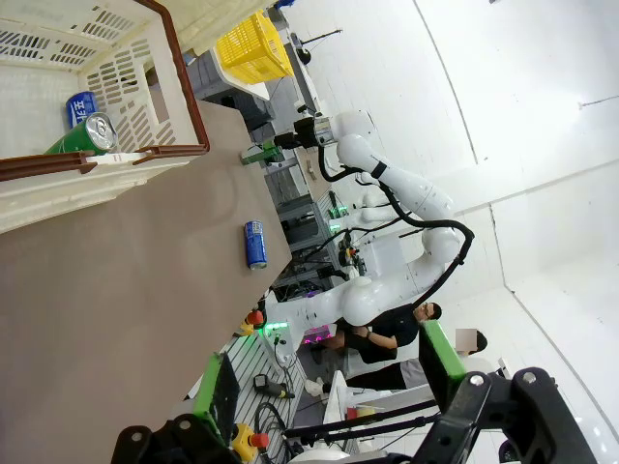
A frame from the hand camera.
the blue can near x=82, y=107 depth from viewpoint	42.9 cm
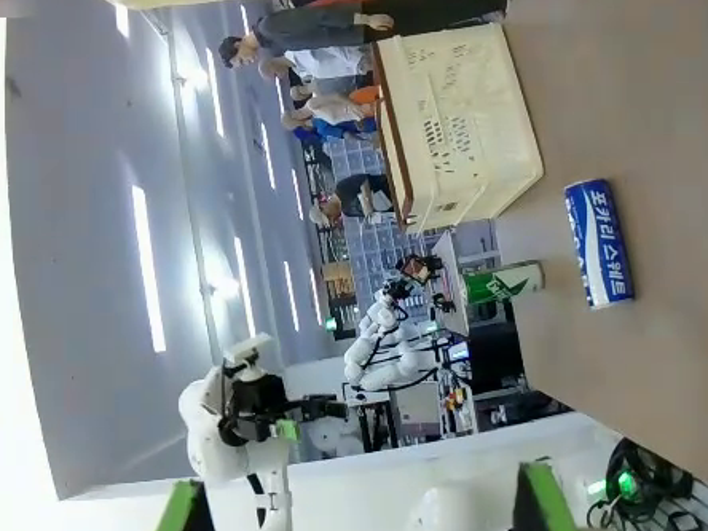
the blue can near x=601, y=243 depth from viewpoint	56.7 cm
